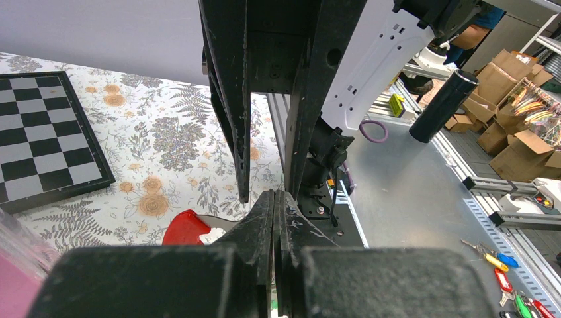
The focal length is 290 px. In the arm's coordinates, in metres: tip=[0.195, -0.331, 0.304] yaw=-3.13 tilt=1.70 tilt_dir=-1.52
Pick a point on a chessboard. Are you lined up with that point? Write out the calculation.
Chessboard: at (55, 169)
Where the gripper would land if lowered vertically: below the picture
Offset right in the picture ≈ -0.276 m
Offset up in the picture ≈ 0.204 m
Picture right, in the arm's axes = (cos(yaw), sin(yaw)) = (cos(-3.13), sin(-3.13)) = (-1.000, -0.012)
Picture up, in the arm's axes = (-sin(yaw), cos(yaw)) = (0.012, -1.000)
Move = offset right · picture right + offset up · picture up = -0.276 · (-1.000, -0.012) + 0.204 · (0.012, -1.000) = (0.278, -0.201) m
Target = tip + move = (0.195, -0.331) + (0.278, -0.201) = (0.473, -0.532) m
Length of the move = √(0.278² + (-0.201)²) = 0.343 m
Lined up (within 0.02 m)? 0.343 ≥ 0.02, so no
